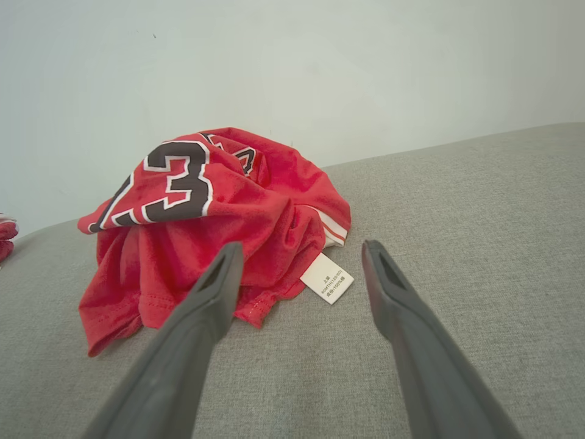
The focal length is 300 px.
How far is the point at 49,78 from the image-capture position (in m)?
0.641

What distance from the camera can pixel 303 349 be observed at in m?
0.189

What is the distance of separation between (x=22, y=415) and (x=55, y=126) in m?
0.668

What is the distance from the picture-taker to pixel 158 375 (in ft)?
0.203

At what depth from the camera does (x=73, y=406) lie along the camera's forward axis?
206 mm

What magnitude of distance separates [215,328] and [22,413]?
0.248 metres

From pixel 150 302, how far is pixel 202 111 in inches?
20.31

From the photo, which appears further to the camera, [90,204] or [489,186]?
[90,204]

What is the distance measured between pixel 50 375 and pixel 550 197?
448 mm

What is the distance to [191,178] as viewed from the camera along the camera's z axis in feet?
0.698

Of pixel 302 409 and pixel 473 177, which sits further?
pixel 473 177

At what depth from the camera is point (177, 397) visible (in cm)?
6.1

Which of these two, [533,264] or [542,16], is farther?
[542,16]

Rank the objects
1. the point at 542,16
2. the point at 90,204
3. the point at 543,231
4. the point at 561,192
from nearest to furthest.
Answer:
the point at 543,231
the point at 561,192
the point at 542,16
the point at 90,204

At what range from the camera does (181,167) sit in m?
0.219

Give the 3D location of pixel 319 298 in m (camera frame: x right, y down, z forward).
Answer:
(0.021, 0.059, 0.219)

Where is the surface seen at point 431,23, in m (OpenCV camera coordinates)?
(0.229, -0.321, 0.488)

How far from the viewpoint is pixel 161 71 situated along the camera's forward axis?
599 mm

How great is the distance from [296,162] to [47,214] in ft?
2.698

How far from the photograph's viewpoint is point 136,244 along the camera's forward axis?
220mm

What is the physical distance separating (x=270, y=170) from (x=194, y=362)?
246 mm

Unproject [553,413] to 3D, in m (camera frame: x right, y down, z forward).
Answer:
(0.124, 0.092, 0.121)

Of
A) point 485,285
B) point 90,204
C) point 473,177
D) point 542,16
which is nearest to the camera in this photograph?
point 485,285
